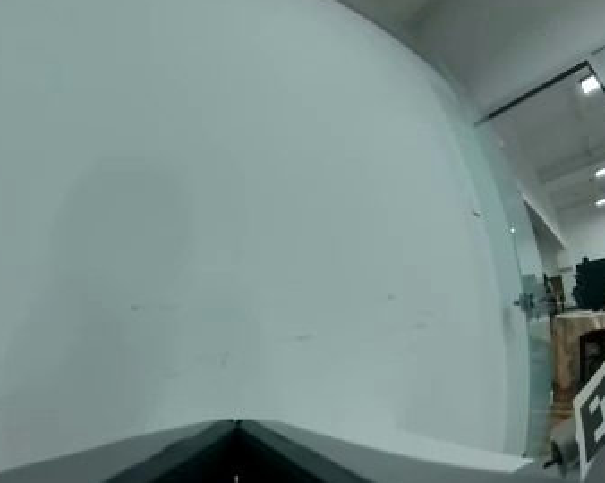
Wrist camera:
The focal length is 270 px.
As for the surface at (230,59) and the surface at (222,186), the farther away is the surface at (230,59).
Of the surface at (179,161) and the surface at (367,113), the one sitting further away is the surface at (367,113).
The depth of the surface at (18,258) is 216 millimeters.
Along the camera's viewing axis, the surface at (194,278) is 355 millimeters out.
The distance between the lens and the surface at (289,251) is 458 millimeters.
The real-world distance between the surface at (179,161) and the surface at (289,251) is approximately 227 millimeters.
